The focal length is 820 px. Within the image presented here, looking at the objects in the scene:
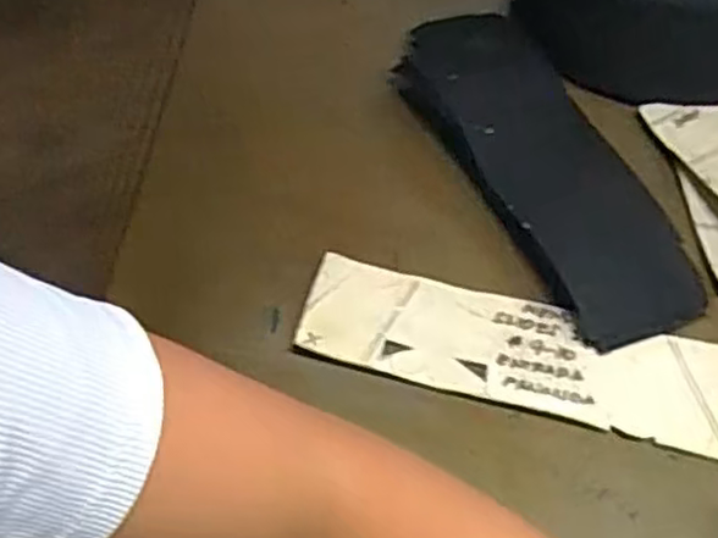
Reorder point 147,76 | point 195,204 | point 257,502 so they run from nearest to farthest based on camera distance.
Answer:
point 257,502 < point 195,204 < point 147,76

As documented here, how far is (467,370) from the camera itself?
469 millimetres

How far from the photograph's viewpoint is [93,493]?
0.761 feet

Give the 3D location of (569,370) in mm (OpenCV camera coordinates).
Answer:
(120, 58, 476)

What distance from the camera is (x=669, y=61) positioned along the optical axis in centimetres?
63.5

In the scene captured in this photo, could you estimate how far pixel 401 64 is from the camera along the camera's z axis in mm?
645

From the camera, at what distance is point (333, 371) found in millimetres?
466

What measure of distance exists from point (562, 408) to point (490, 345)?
5.3cm

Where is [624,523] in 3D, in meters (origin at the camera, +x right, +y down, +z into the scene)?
(0.134, 0.130, 0.425)

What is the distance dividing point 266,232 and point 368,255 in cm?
6.8

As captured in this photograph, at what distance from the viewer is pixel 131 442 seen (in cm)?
23.8

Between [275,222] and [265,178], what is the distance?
0.158ft

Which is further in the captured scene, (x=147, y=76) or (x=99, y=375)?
(x=147, y=76)

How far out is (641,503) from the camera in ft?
1.416

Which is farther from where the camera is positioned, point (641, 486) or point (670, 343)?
point (670, 343)

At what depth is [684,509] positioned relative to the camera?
43.0 cm

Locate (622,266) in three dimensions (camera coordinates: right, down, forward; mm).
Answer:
(166, -1, 531)

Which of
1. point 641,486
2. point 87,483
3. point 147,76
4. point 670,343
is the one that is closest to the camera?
point 87,483

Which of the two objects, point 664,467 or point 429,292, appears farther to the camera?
point 429,292

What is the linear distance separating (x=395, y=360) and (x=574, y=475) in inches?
4.45

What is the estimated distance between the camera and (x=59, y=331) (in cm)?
23.6

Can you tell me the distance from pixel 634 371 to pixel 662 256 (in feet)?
0.311

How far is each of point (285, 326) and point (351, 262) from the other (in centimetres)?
6.6
